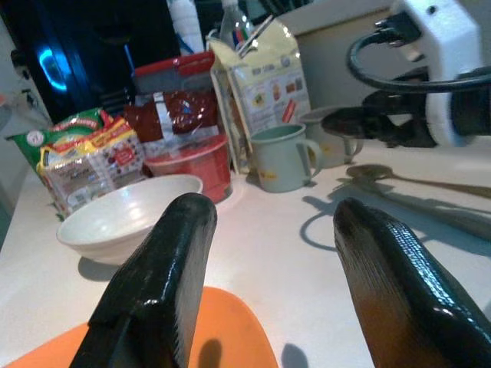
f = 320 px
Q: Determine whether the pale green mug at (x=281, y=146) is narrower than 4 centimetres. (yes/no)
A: No.
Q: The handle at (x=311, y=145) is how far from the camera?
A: About 39.9 centimetres.
